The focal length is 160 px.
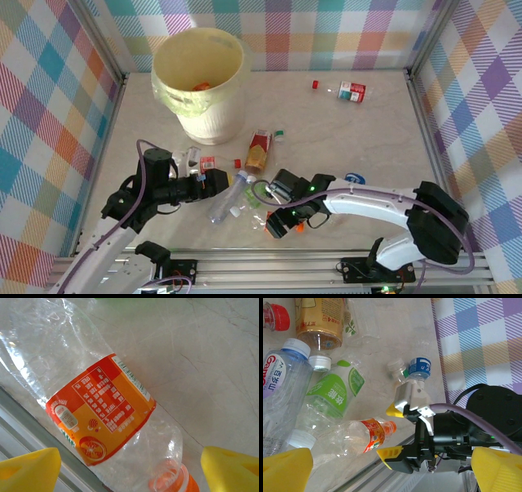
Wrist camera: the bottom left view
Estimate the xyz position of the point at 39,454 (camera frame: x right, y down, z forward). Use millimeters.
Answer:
(-44, 30, 79)

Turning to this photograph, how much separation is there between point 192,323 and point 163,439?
0.293 ft

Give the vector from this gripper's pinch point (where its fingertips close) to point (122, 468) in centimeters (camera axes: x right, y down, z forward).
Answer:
(-0.7, 3.1, 5.1)

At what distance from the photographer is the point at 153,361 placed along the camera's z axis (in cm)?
11.8

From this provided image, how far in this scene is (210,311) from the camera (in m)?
0.103

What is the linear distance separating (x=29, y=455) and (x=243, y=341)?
0.469 feet

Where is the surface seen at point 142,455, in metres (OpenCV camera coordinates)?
(0.013, 0.052, 0.137)

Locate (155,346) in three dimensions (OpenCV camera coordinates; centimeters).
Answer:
(2.0, -3.6, 11.5)

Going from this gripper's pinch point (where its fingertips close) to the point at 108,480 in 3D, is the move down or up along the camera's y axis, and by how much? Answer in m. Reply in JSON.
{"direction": "down", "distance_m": 0.046}

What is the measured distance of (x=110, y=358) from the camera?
87mm

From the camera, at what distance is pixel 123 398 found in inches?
3.24

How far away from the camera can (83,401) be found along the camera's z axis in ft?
0.246

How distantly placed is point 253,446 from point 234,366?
6.1 centimetres

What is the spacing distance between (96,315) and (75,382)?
0.228ft

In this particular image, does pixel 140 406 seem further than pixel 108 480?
No

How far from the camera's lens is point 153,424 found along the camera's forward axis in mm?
128

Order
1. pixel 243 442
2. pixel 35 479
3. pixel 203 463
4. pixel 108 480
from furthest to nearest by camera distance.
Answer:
pixel 108 480
pixel 243 442
pixel 203 463
pixel 35 479

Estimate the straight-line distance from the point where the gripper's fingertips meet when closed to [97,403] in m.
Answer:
0.039

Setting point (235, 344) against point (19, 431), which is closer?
point (235, 344)

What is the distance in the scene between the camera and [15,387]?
0.489 ft

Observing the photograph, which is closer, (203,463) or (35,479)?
(35,479)

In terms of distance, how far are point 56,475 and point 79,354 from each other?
69 millimetres

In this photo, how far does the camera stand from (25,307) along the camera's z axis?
0.417ft

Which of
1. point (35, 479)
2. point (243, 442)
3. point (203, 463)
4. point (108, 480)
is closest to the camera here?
point (35, 479)

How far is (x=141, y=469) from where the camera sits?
0.140 m

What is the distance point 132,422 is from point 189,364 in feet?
0.206

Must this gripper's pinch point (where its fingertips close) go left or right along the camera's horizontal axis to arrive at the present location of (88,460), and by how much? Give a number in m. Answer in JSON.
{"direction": "left", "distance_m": 0.022}
